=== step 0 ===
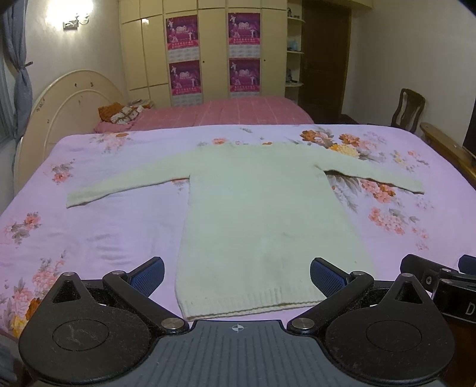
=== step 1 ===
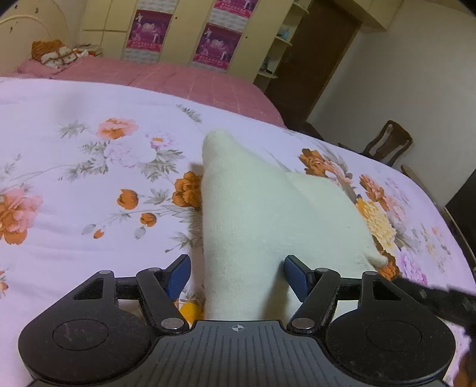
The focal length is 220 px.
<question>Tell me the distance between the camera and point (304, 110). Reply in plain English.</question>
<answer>Point (304, 110) appears at a camera distance of 299 cm.</answer>
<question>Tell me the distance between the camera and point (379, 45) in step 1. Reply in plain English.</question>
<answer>By my estimate, point (379, 45) in step 1 is 186 cm from the camera.</answer>
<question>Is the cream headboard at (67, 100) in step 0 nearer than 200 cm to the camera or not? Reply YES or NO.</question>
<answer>YES</answer>
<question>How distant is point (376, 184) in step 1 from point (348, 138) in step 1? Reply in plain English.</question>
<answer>From point (348, 138) in step 1 to point (376, 184) in step 1 it is 250 cm.</answer>
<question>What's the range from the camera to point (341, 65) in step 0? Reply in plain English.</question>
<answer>The estimated depth of point (341, 65) in step 0 from the camera is 273 cm.</answer>
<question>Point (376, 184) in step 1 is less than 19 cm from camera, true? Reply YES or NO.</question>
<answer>NO</answer>
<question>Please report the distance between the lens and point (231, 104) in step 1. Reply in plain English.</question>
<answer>The camera sees point (231, 104) in step 1 at a depth of 114 cm.</answer>
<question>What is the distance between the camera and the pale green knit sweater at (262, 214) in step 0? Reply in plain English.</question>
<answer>From the lens, the pale green knit sweater at (262, 214) in step 0 is about 47 cm away.</answer>
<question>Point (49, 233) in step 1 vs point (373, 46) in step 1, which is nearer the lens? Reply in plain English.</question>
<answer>Comparing point (49, 233) in step 1 and point (373, 46) in step 1, the smaller distance from the camera belongs to point (49, 233) in step 1.</answer>
